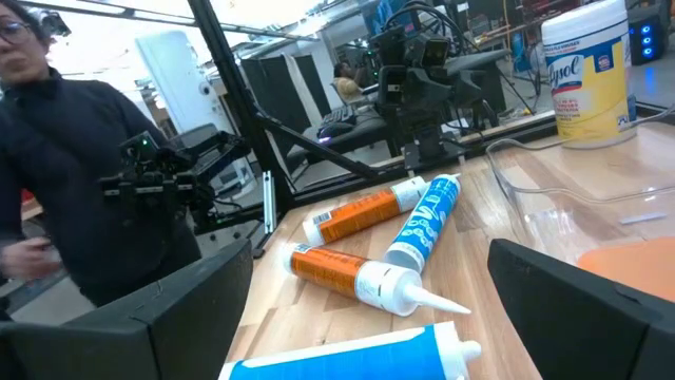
From the camera's viewpoint, the farther of the surface at (x=342, y=209) and the surface at (x=436, y=341) is the surface at (x=342, y=209).
The depth at the surface at (x=358, y=188) is 78.9 cm.
The distance from the camera to the surface at (x=402, y=317) is 36.3 cm.
Measured from the camera, the surface at (x=61, y=308) is 306.2 cm away.
From the lens, the surface at (x=323, y=167) is about 97.6 cm away.
The range from the camera to the surface at (x=391, y=290) is 34.6 cm.
